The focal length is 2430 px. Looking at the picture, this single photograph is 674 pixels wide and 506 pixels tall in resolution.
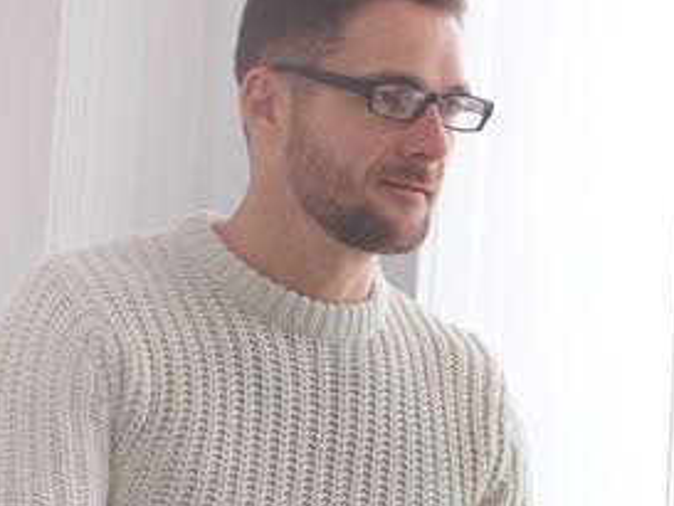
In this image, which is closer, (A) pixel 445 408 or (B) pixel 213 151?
(A) pixel 445 408

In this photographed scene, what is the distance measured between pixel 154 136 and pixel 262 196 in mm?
1130

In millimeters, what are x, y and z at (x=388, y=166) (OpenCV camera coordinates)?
(50, -83, 2349)

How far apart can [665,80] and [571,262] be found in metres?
0.36

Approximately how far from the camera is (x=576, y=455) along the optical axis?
3442 mm

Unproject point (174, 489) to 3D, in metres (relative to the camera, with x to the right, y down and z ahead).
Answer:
(-0.15, 0.22, 2.23)

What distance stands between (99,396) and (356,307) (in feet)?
1.06

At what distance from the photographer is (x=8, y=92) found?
11.7 feet

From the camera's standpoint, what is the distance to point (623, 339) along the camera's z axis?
354 centimetres

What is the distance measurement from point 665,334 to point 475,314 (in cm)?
42

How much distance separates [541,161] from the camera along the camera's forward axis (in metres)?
3.44

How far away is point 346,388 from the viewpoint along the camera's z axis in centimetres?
238

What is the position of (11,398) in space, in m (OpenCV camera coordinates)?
(-0.29, 0.13, 2.13)

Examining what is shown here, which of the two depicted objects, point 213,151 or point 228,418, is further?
point 213,151

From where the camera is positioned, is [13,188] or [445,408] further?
[13,188]

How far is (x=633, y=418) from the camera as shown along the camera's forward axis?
11.6 feet

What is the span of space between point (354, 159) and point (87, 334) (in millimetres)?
329

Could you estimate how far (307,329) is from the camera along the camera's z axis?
239 cm

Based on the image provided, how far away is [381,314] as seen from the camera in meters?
2.44

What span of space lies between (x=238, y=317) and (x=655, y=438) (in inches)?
53.3

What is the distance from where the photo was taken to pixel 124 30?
11.6 ft
